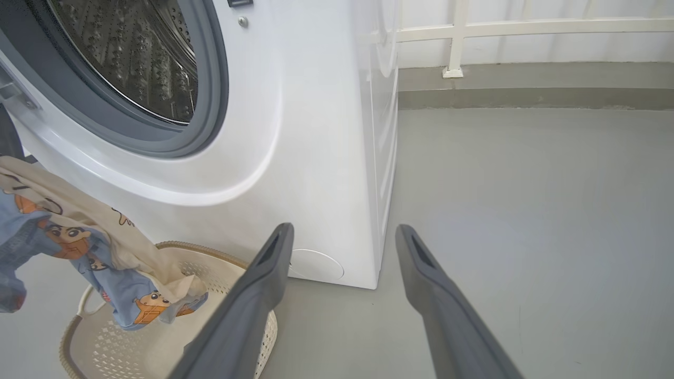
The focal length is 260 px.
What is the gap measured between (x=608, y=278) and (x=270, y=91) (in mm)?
614

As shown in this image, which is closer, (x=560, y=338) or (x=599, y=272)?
(x=560, y=338)

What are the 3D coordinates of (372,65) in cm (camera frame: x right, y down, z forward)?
(3.2, -11.6, 23.8)

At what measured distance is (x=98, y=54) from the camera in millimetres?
431

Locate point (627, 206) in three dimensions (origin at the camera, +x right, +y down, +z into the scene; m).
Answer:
(0.621, 0.034, 0.526)

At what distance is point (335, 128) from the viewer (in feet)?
0.804

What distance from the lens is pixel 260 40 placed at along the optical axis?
0.724ft

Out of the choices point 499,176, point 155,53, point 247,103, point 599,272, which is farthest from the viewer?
point 499,176

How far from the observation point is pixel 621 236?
478 mm

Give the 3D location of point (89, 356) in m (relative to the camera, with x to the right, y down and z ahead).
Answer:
(-0.384, 0.256, 0.370)

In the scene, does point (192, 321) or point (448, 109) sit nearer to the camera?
point (192, 321)

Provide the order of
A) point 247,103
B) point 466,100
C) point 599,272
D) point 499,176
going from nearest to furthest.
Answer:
point 247,103 → point 599,272 → point 499,176 → point 466,100

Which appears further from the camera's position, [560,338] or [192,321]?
[192,321]

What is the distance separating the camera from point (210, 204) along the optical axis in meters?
0.380

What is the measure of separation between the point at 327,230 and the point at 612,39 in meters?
1.238

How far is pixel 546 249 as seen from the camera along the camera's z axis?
1.589 feet

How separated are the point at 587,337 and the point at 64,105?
835mm

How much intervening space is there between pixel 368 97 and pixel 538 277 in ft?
1.500

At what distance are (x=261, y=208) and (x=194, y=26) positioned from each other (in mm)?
220

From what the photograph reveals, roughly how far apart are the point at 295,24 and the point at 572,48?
1195mm

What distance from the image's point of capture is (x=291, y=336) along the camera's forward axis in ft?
1.433

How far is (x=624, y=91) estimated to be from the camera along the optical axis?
775 millimetres

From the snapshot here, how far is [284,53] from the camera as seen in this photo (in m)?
0.208
